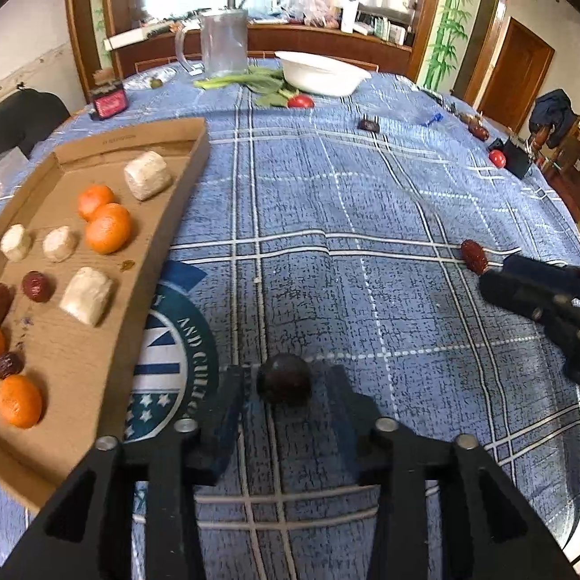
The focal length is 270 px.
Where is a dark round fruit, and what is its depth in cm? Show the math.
Pixel: (283, 379)
Edges: (257, 377), (310, 381)
Apparent size = √((310 − 257)² + (381 − 377)²) = 53 px
Real size ≈ 2.5 cm
Distance = focal length × real size / apparent size = 270 × 2.5 / 53 = 12.7 cm
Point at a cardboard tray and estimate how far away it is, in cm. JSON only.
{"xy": [194, 147], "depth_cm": 17.9}
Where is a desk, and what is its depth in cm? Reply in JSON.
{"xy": [377, 201], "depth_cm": 21.2}
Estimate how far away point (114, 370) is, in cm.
10.4
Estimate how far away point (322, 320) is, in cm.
15.5
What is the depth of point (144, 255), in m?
0.127
